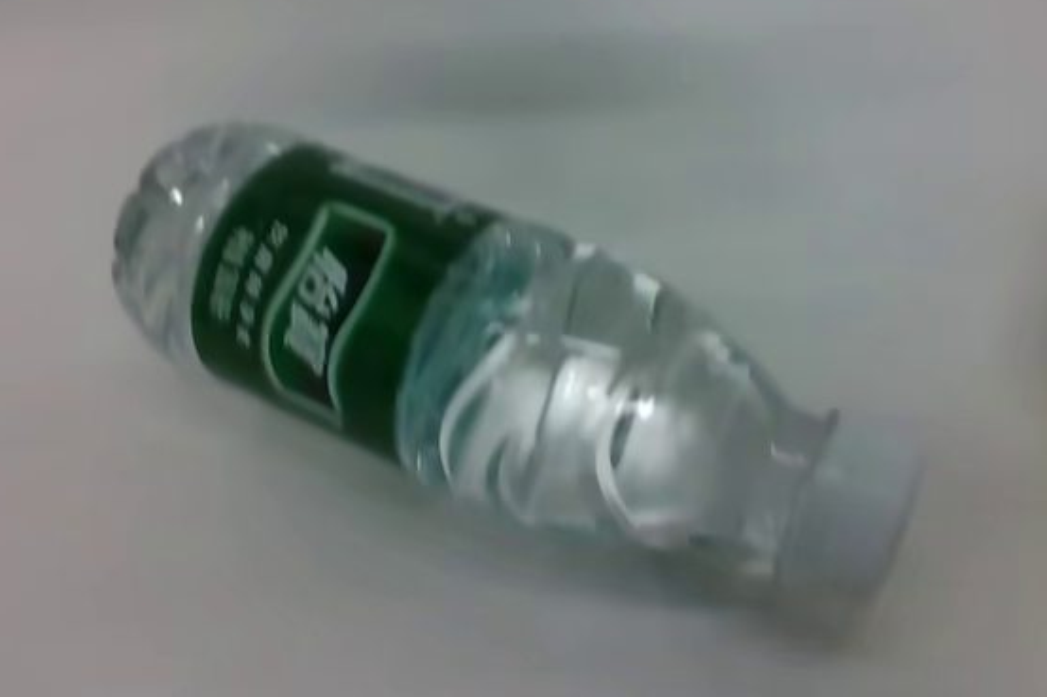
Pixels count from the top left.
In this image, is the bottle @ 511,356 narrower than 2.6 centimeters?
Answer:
no
